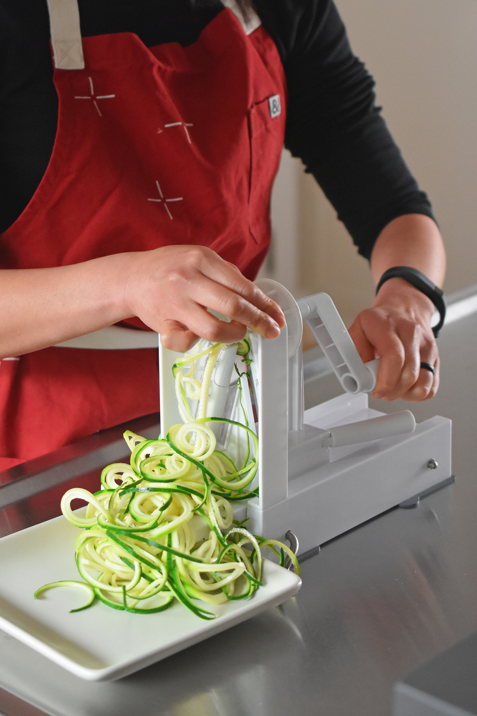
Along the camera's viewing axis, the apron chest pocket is 133.1 cm out.
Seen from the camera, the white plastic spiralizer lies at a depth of 105.3 cm.
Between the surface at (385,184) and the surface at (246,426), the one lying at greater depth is the surface at (385,184).
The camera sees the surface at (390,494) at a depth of 108.0 cm.
